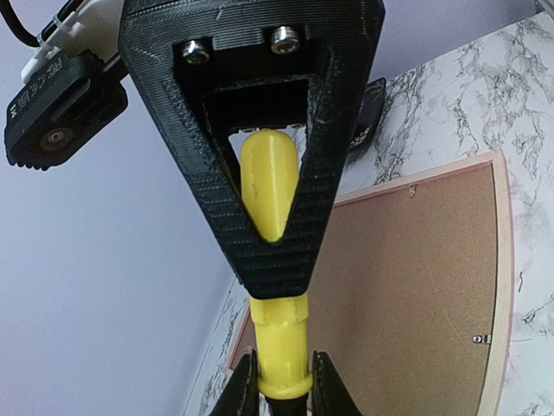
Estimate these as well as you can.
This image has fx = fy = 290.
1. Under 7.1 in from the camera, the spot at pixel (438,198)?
no
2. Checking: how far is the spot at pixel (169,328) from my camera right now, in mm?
574 mm
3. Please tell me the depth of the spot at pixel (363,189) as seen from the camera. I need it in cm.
43.3 cm
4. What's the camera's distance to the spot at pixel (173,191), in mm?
631 mm
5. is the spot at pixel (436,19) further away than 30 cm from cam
yes
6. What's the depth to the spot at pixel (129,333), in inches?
20.6 in
